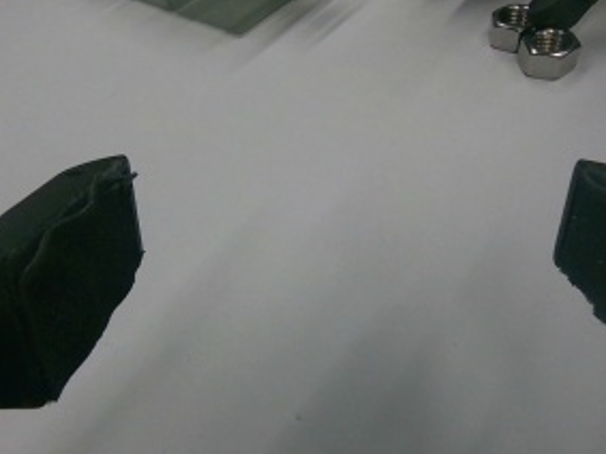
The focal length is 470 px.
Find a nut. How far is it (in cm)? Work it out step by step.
Pixel: (549, 46)
Opposite edges: (550, 28), (550, 78)
Size in pixels = 78 - 28 = 50 px
True size ≈ 2.2 cm
Distance = focal length · true size / size in pixels = 470 · 2.2 / 50 = 20.7 cm
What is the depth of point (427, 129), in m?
0.19
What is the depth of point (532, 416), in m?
0.12
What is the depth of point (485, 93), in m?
0.20
